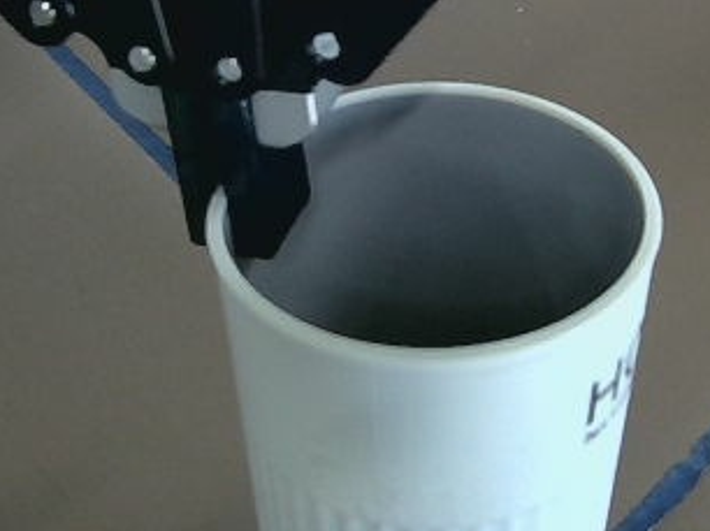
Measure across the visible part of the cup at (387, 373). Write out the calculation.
Physical size ≈ 7.8 cm
Edges: (230, 343), (622, 418)
Size in the image = √((622 − 230)² + (418 − 343)²) = 399 px
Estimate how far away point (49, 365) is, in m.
0.398
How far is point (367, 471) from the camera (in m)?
0.198
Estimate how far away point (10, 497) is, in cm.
36.2
